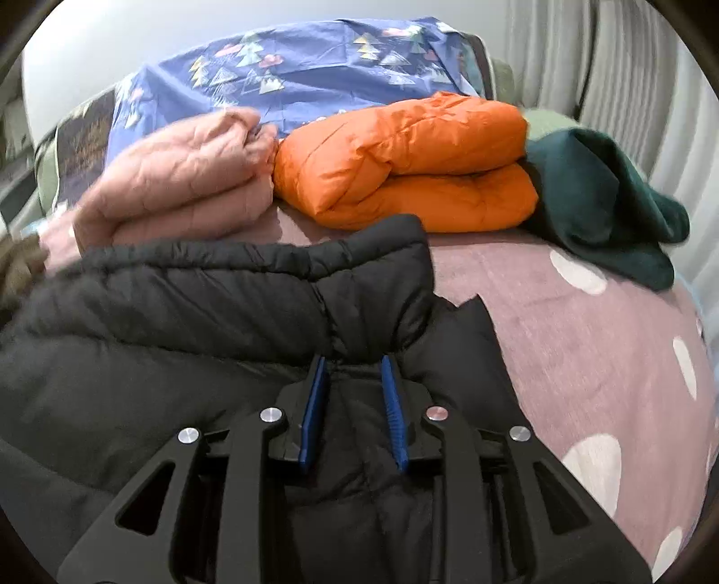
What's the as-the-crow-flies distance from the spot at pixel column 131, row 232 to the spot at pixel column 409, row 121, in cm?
26.9 centimetres

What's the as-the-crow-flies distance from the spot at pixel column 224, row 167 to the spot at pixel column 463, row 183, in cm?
21.3 centimetres

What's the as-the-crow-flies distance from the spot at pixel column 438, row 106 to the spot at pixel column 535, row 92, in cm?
125.5 centimetres

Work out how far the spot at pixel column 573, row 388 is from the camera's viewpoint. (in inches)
4.9 inches

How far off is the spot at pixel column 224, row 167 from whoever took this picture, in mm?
196 millimetres

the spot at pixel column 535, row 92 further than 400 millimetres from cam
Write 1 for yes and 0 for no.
1

